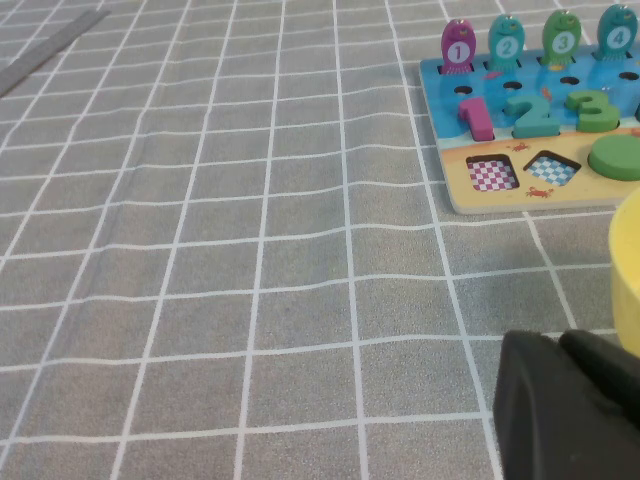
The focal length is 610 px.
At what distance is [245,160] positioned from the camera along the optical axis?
0.392 metres

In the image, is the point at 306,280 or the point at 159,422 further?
the point at 306,280

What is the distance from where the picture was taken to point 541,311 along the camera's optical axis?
276 mm

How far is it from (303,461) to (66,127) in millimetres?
324

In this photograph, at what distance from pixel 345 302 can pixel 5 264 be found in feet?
0.625

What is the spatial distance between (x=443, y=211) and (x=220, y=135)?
16.9 centimetres

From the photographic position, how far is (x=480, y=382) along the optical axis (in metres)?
0.252

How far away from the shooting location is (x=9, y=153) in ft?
1.393

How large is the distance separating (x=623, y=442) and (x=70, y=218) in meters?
0.344

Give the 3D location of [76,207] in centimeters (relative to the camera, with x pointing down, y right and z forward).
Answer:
(-2.3, -14.8, 36.9)

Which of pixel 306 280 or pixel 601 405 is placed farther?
pixel 306 280

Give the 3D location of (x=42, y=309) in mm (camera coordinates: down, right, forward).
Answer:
(32, -140, 307)

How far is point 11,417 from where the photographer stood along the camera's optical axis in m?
0.260

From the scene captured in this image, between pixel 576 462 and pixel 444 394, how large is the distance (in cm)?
18.6

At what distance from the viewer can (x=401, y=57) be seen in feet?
1.574

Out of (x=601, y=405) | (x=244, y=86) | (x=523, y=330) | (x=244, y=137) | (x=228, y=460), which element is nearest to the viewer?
(x=601, y=405)

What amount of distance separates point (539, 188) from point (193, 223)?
7.68 inches

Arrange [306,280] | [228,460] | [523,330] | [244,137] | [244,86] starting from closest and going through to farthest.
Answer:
1. [228,460]
2. [523,330]
3. [306,280]
4. [244,137]
5. [244,86]

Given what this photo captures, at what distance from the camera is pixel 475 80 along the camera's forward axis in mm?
436

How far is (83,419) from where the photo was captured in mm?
255

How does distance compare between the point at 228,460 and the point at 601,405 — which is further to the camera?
the point at 228,460

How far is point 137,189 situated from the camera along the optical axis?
0.376 metres

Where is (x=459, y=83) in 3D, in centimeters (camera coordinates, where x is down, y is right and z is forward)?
(-11.6, 9.8, 43.6)
